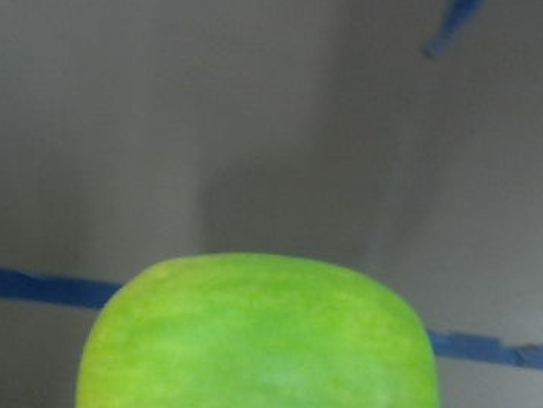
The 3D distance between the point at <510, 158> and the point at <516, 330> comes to 6.1cm.
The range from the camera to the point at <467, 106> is 22.8cm.
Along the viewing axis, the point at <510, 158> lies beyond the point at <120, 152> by 3.1cm.
